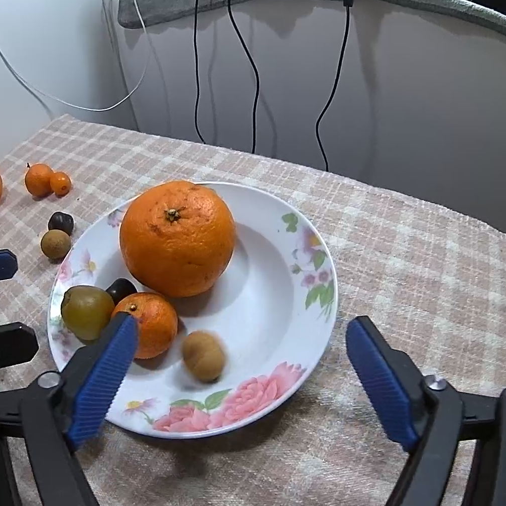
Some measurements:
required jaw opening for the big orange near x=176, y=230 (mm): 68
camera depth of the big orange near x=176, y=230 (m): 0.164
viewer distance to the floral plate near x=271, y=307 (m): 0.182
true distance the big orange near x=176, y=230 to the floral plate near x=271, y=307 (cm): 7.2
